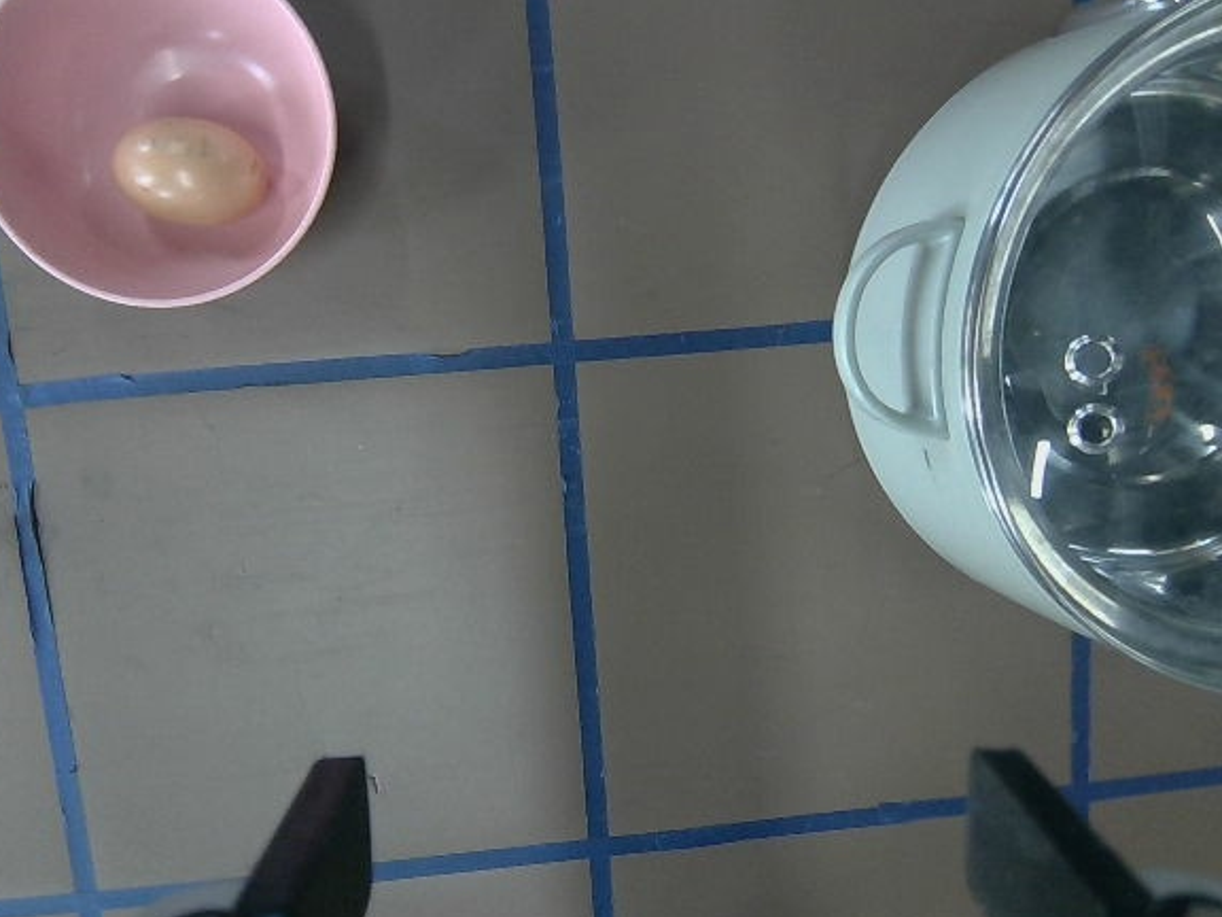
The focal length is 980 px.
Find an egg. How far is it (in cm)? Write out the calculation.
Location: (187, 168)
Opposite edges: (177, 224), (202, 121)
Size in pixels = sqrt((202 - 177)^2 + (224 - 121)^2) = 106 px
True size ≈ 4.3 cm
Depth = focal length * true size / size in pixels = 980 * 4.3 / 106 = 39.8 cm
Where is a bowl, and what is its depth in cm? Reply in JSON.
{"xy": [28, 232], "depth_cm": 36.4}
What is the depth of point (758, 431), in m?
0.45
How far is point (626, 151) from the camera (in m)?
0.43
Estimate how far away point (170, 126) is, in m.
0.39
